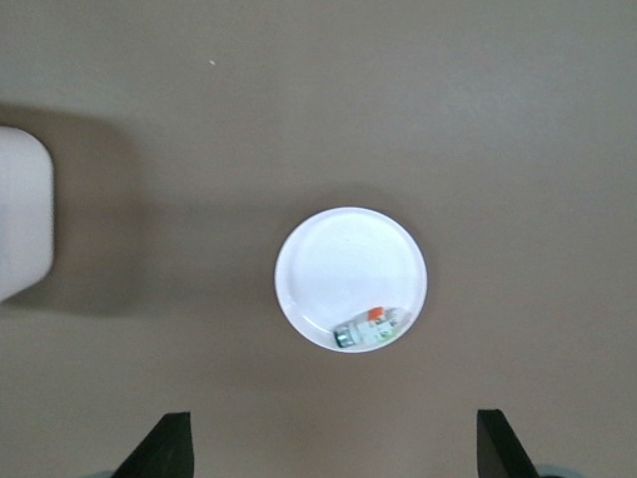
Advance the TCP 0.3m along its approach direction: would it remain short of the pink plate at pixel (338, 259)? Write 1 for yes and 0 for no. 1
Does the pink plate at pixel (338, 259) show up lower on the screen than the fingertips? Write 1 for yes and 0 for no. 0
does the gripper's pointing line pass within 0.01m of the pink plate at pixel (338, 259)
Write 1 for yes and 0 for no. 0
